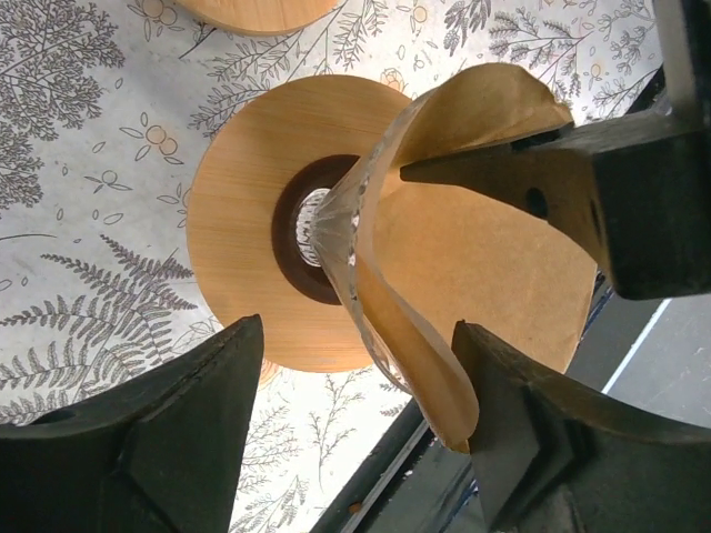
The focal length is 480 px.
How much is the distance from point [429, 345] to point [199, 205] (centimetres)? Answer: about 10.4 centimetres
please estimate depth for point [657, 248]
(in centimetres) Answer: about 5.8 centimetres
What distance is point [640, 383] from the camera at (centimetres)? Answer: about 42.6 centimetres
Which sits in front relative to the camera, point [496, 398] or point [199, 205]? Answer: point [496, 398]
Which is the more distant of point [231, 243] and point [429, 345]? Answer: point [231, 243]
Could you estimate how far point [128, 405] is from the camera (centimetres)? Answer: about 7.9 centimetres
